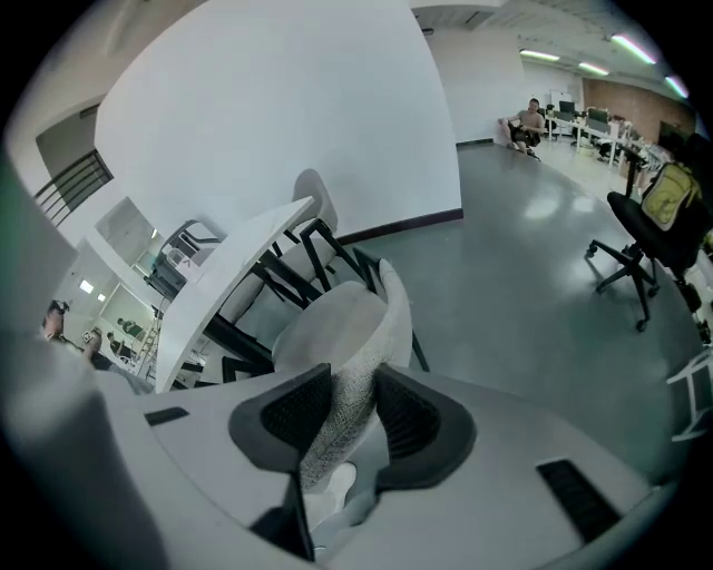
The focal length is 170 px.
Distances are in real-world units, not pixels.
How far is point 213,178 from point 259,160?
1.881 feet

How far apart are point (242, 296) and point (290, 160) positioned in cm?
103.6

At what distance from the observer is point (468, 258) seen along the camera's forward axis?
0.999 meters

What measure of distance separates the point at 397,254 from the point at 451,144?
898 millimetres

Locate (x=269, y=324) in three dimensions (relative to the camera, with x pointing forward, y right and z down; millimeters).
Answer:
(1393, -786, 379)

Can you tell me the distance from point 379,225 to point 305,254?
31.46 inches

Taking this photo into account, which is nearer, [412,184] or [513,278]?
[513,278]

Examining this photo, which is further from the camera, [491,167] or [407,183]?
[491,167]

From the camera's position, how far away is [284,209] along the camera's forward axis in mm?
536

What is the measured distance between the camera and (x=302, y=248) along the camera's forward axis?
96.6 cm

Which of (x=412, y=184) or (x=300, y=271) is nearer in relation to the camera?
(x=300, y=271)

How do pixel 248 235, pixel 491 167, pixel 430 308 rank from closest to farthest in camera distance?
pixel 248 235 < pixel 430 308 < pixel 491 167

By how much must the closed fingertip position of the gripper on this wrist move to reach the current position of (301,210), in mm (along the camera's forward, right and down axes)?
(359, -157, -266)

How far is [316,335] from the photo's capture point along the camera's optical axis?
52.7 cm

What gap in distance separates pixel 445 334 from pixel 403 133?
125.8 centimetres

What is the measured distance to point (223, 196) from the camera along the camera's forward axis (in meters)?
1.287

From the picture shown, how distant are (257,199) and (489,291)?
1.909 metres

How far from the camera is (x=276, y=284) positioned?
98.8 cm

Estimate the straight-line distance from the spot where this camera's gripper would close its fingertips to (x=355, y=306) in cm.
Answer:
44.2

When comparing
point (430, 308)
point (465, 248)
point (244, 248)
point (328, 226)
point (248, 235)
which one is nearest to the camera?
point (244, 248)

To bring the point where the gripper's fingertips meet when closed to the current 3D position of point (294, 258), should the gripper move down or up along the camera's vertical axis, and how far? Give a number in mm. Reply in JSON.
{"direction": "up", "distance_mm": 187}

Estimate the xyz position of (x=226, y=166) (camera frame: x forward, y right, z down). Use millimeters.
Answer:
(1061, -1117, -1002)

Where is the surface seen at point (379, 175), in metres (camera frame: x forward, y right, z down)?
(1.111, 0.168, -0.789)

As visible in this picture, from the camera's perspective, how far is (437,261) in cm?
108.9

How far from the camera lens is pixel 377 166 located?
1061 mm

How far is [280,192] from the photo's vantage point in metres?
1.259

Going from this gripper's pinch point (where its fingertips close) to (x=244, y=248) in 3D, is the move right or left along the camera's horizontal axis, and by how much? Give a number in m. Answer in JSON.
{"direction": "left", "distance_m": 0.333}
